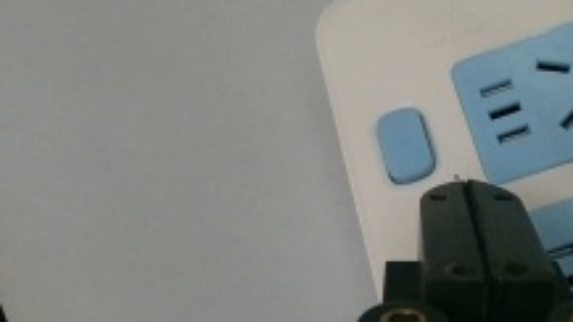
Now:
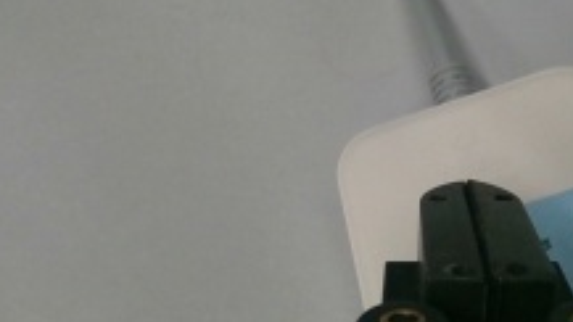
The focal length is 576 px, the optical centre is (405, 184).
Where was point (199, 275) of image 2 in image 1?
[190, 154]
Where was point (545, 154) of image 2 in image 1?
[509, 7]
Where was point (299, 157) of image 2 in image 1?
[282, 41]
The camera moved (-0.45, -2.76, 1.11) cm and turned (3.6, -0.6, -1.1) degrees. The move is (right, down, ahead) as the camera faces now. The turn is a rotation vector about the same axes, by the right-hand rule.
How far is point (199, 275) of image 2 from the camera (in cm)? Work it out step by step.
In image 1: (190, 154)
Lens distortion: small
Without the rotation = (190, 154) rotated by (-3.6, 0.6, 1.1) degrees = (197, 186)
Parallax in y = 186 - 275 = -89 px
Pixels from centre = 186 - 184 = 2 px
Depth = (focal length * move down - pixels from centre * move ahead) / parallax = (576 * (-2.76) - 2 * 1.11) / (-89) = (-1589.76 - 2.22) / (-89) = -1591.98 / (-89) = 17.9 cm
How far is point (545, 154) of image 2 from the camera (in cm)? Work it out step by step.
In image 1: (509, 7)
Lens distortion: small
Without the rotation = (509, 7) rotated by (-3.6, 0.6, 1.1) degrees = (516, 48)
Parallax in y = 48 - 154 = -106 px
Pixels from centre = 48 - 184 = -136 px
Depth = (focal length * move down - pixels from centre * move ahead) / parallax = (576 * (-2.76) - (-136) * 1.11) / (-106) = (-1589.76 - (-150.96)) / (-106) = -1438.8 / (-106) = 13.6 cm
